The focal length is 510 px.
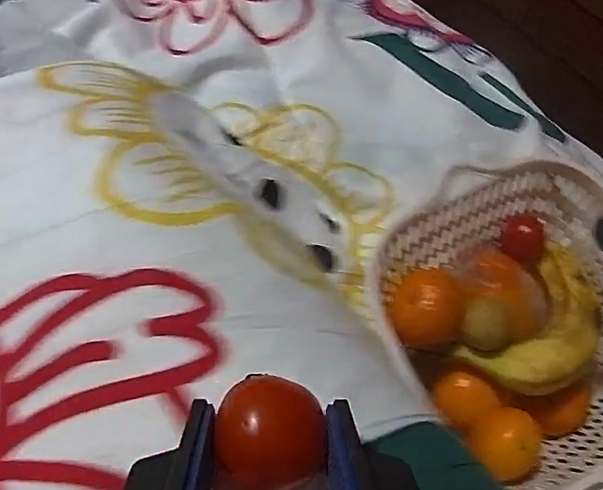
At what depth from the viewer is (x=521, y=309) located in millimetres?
252

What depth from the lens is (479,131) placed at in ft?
1.167

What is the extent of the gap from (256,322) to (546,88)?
6.317 feet

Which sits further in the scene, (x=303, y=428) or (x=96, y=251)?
(x=96, y=251)

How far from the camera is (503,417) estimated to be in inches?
8.62

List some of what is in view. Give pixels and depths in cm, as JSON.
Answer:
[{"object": "small green fruit", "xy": [489, 324], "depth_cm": 23.0}, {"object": "banana", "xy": [545, 360], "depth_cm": 22.2}, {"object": "cherry tomato", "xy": [522, 237], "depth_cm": 28.2}, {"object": "flowered bedspread", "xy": [7, 211], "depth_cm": 17.6}]

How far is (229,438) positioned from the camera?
105 millimetres

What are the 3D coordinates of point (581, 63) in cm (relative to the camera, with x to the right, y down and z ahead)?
(99.9, -66.1, 153.6)

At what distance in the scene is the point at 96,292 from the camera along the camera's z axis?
0.511 feet

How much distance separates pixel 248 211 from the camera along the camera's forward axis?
0.212 m

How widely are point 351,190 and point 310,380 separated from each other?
19.3 centimetres

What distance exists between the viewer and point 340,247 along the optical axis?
0.306 m

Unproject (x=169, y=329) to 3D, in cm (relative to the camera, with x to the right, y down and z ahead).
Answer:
(-4.0, 2.6, 15.0)

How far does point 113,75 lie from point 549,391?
0.284m

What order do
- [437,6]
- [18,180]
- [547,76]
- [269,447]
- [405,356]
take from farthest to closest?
[437,6] → [547,76] → [405,356] → [18,180] → [269,447]

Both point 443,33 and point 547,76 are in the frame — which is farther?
point 547,76

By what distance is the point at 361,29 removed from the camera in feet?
1.307

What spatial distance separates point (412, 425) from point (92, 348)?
4.02 inches
